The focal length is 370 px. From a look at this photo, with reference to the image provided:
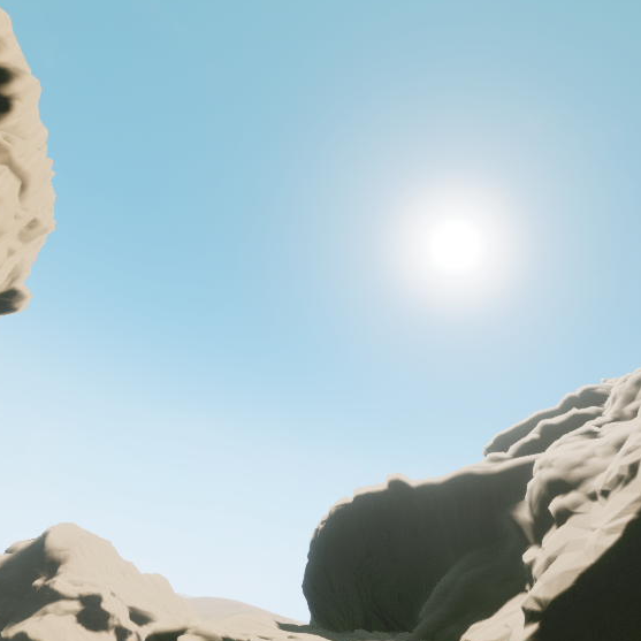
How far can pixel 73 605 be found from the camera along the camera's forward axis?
6302 centimetres

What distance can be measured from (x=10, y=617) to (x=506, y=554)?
8024 centimetres

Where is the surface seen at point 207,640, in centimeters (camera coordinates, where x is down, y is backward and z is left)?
(1904, -2268, 674)

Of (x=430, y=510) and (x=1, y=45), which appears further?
(x=430, y=510)

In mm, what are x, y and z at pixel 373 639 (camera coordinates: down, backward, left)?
(20196, -24258, -3360)

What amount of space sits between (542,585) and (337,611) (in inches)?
1028

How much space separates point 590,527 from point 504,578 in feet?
22.1

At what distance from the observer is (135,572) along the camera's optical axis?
8166 cm

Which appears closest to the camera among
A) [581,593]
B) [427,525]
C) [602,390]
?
[581,593]

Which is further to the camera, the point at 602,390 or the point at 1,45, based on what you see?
the point at 602,390

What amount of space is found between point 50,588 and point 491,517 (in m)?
76.9

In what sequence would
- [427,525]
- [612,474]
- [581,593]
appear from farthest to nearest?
[427,525]
[612,474]
[581,593]

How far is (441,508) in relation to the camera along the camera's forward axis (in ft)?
110

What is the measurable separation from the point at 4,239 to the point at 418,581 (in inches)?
1606

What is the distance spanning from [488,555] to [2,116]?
146 feet

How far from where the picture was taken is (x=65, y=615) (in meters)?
61.3

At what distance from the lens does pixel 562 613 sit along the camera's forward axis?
1542 centimetres

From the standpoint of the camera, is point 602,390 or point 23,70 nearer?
point 23,70

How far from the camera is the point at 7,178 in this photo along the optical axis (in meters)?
22.0

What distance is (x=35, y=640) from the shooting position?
5516 cm

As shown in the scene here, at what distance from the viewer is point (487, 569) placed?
80.3 feet

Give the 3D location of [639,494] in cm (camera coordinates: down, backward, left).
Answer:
(807, -1771, -1490)

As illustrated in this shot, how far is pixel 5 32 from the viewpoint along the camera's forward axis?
22121 mm
